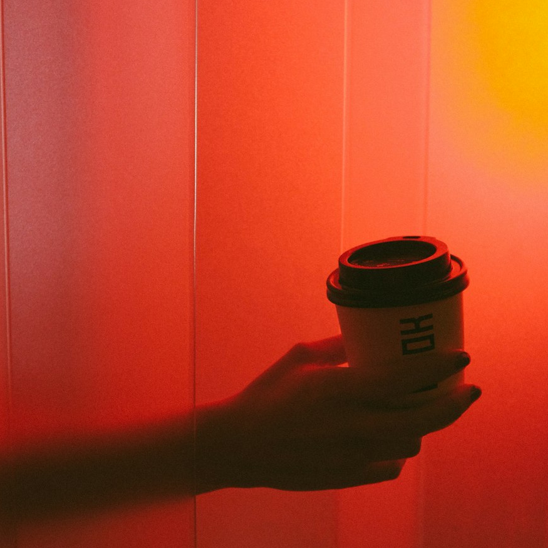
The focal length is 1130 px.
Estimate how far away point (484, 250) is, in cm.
88.8
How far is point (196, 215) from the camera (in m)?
0.78
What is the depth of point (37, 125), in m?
0.72
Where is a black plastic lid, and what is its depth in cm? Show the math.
Pixel: (396, 274)
Edge pixels: (326, 282), (465, 267)
Span in the image = √((465 - 326)² + (282 - 267)²) = 140 px
Physical span ≈ 8.7 cm
Depth = focal length · physical span / span in the image = 1130 · 8.7 / 140 = 70.2 cm
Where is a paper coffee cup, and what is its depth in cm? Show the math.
Pixel: (399, 304)
Edge pixels: (380, 240), (429, 398)
Span in the image = √((429 - 380)² + (398 - 240)²) = 165 px
Physical span ≈ 10.3 cm
Depth = focal length · physical span / span in the image = 1130 · 10.3 / 165 = 70.5 cm
